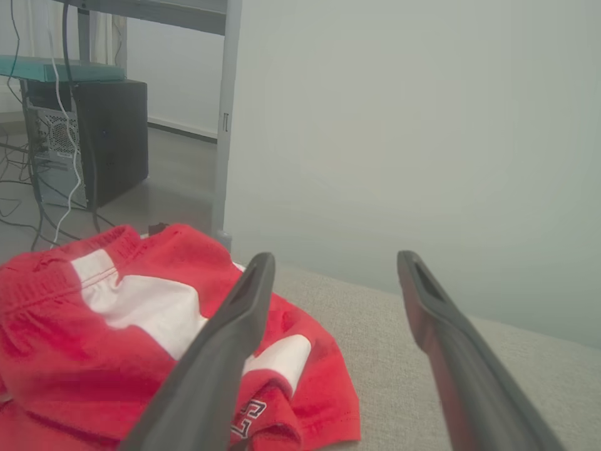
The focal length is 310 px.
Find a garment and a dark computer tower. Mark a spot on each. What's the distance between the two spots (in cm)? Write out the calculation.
Garment: pixel (69, 332), depth ≈ 14.6 cm
Dark computer tower: pixel (107, 116), depth ≈ 109.7 cm
Difference in the image plane ≈ 87.3 cm
Depth difference = 109.7 − 14.6 = 95.1 cm
Total distance = √(difference in the image plane² + depth difference²) = √(87.3² + 95.1²) = 129.1 cm
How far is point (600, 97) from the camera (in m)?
0.494
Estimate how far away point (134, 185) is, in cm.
141.6
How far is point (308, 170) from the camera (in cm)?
61.6
